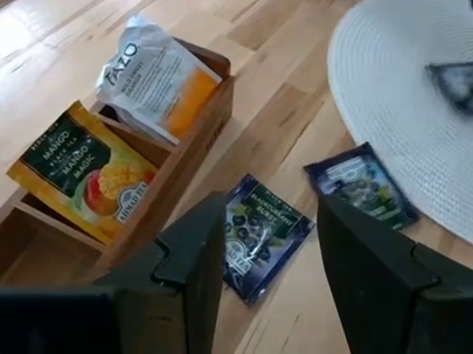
The forward offset of the wooden tray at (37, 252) from the gripper's fingertips along the tool axis is 12 cm.
Compared with the jaws, the wooden tray is off to the left.
To bring the jaws onto the wooden tray vertically in the wrist view, the gripper should travel 10 cm down.
Judging by the wrist camera, the tool tip reaches alignment with the dark blue packet at (269, 227) by moving down.
The forward distance from the fingertips along the tool axis to the dark blue packet at (269, 227) is 15 cm.
